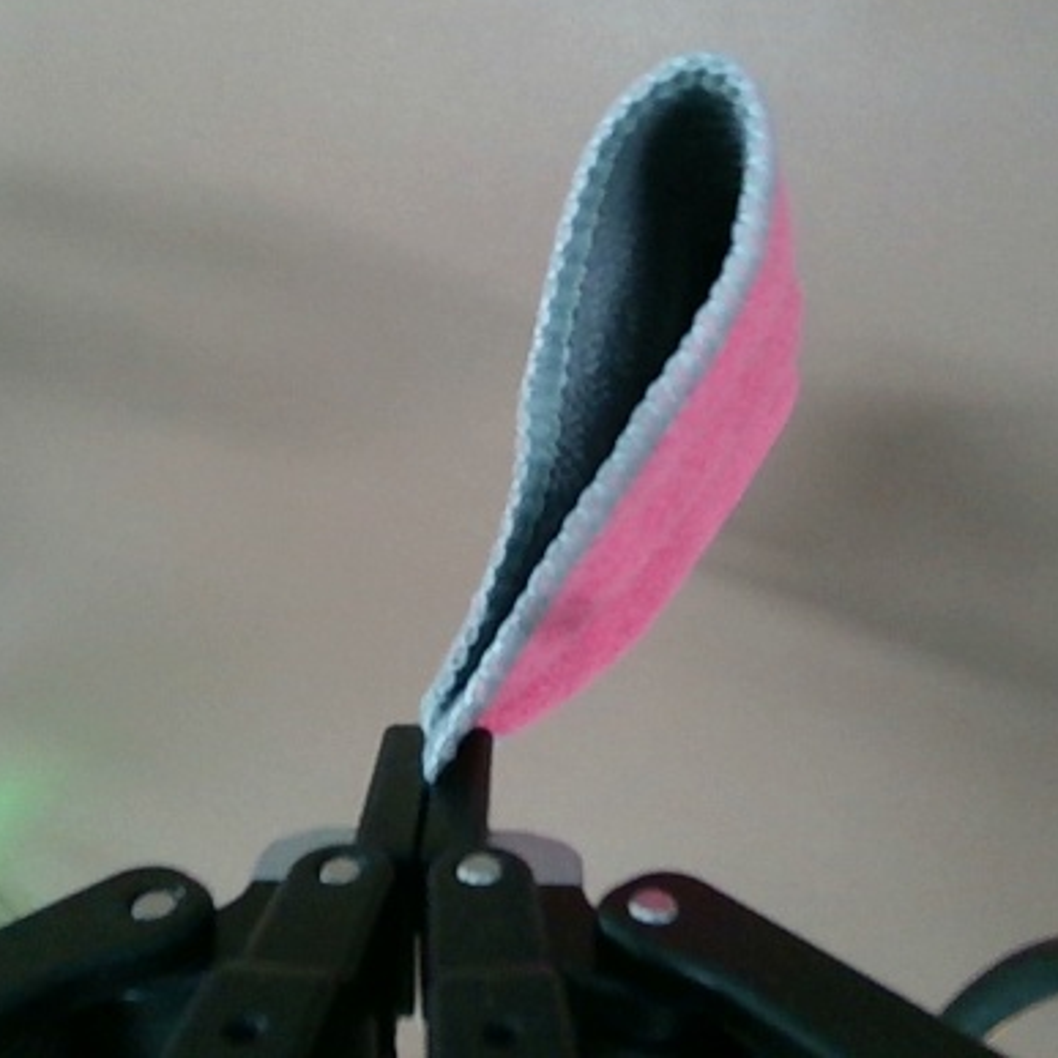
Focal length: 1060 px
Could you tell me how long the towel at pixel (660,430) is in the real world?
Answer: 10.4 cm
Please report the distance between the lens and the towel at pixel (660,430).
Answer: 16.3 cm
